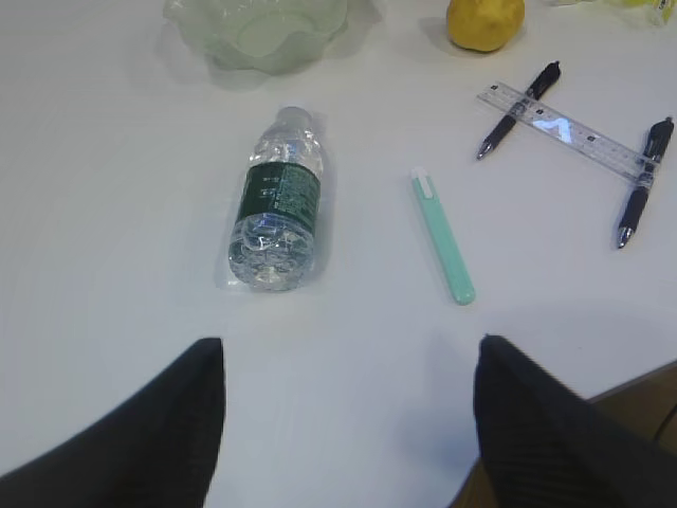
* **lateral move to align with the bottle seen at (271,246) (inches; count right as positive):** -2
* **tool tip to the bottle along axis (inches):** 9
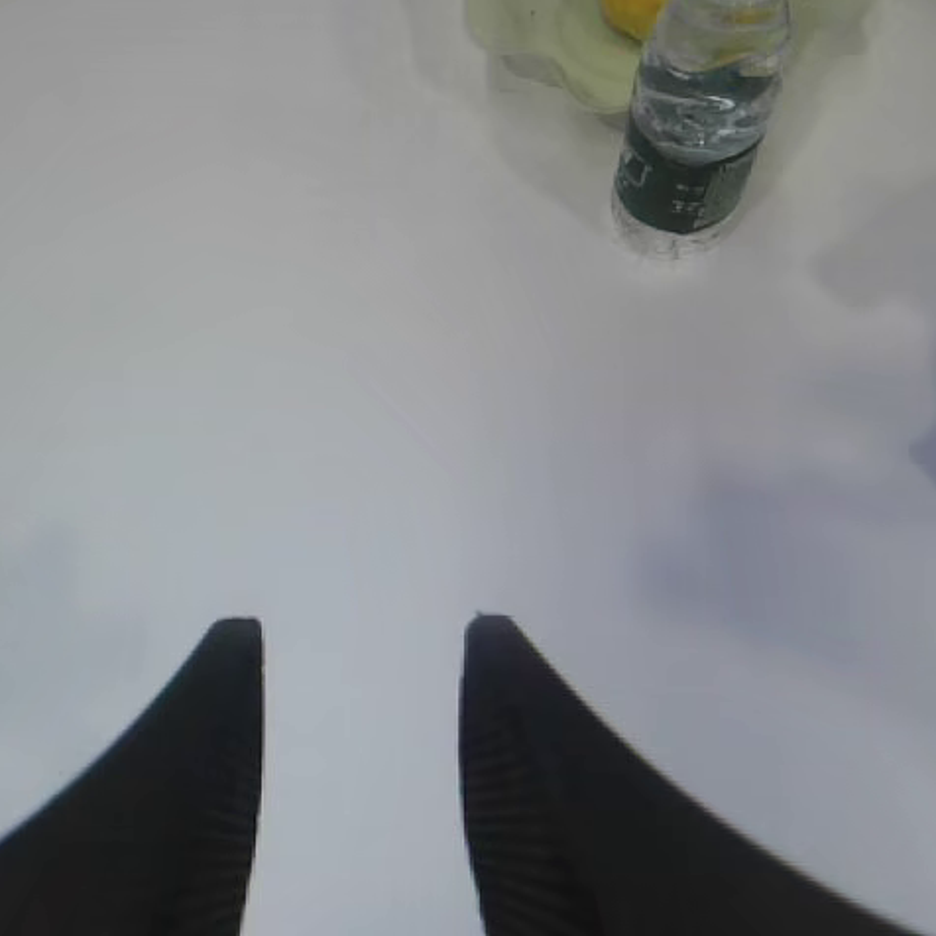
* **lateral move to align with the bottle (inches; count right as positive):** +6
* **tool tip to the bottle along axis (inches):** 12
